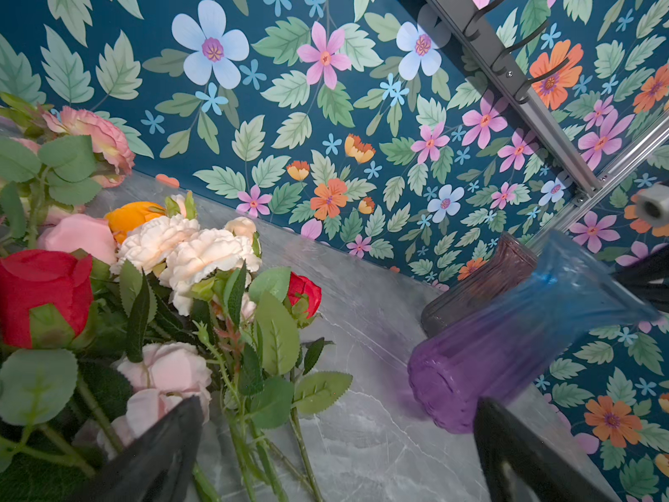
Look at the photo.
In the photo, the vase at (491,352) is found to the right of the gripper.
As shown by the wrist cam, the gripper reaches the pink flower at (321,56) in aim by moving up.
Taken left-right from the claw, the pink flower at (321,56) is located 21 mm to the left.
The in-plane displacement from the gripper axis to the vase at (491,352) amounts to 156 mm to the right and 123 mm down.
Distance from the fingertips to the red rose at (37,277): 188 mm.
